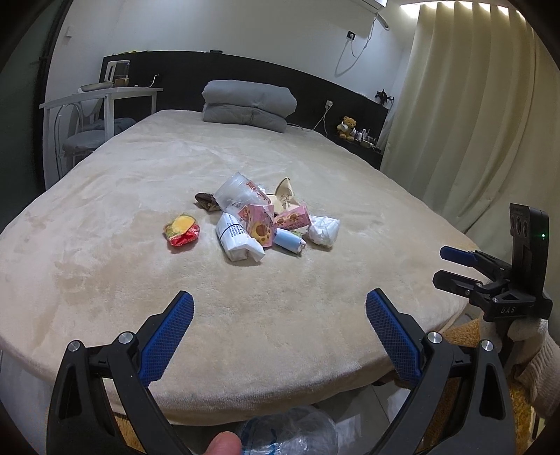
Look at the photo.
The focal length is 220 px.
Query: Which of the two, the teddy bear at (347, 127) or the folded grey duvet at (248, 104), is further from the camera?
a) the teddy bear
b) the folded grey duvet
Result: a
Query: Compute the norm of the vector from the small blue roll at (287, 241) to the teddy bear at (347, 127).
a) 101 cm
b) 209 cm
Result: b
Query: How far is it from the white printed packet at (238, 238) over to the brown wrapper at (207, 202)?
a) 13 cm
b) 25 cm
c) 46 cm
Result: a
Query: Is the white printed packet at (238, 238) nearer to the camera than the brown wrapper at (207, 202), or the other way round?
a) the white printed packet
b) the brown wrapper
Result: a
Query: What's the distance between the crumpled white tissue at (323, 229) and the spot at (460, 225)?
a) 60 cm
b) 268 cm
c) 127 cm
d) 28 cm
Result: c
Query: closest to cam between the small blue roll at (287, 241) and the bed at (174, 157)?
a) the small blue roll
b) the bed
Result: a
